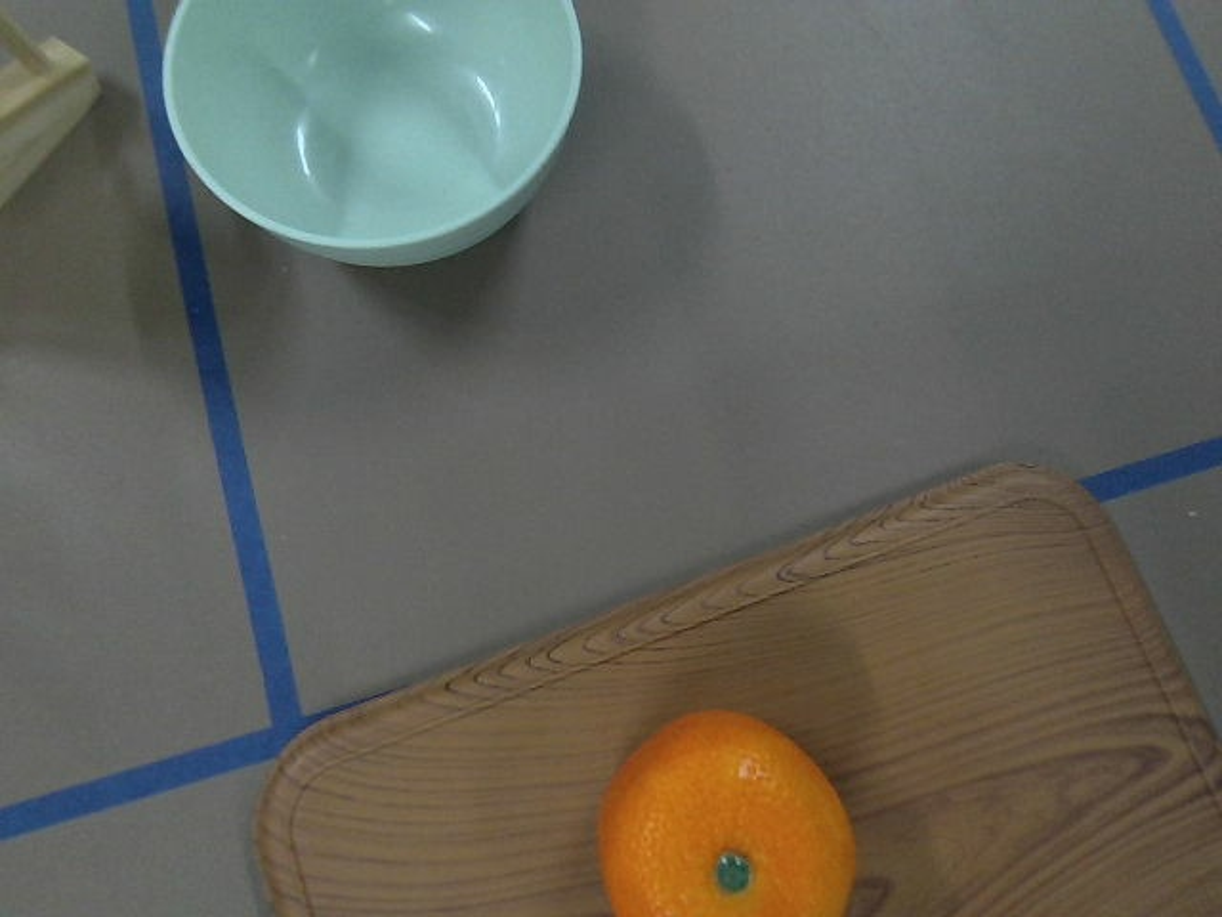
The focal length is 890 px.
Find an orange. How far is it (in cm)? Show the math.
Location: (722, 822)
Endpoints: (600, 813), (846, 813)
Apparent size = 846 - 600 = 246 px
True size: about 6.6 cm
Distance = focal length * true size / apparent size = 890 * 6.6 / 246 = 23.9 cm
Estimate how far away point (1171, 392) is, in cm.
32.2
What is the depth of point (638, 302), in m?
0.33
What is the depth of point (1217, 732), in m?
0.29
